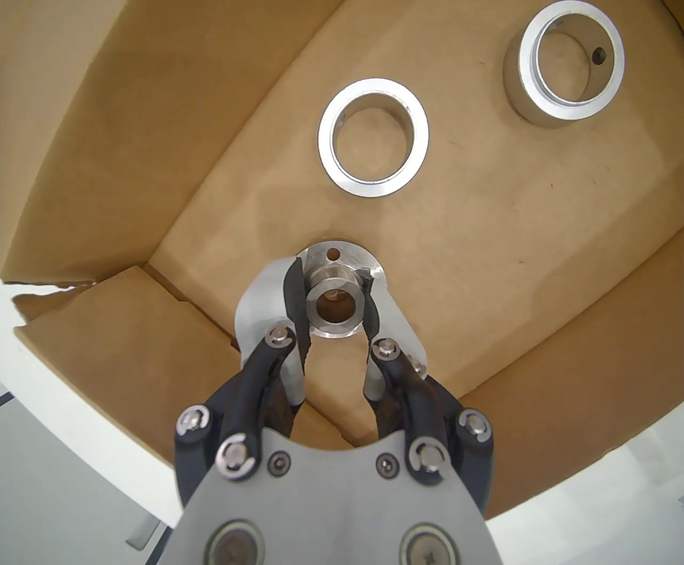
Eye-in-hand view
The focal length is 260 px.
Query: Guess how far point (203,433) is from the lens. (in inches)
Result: 2.7
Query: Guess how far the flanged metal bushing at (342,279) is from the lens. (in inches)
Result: 4.6
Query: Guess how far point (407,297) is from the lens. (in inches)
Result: 5.7
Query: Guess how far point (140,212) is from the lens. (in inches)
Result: 4.9
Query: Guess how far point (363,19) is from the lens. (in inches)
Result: 4.3
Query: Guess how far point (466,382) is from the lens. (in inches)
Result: 6.1
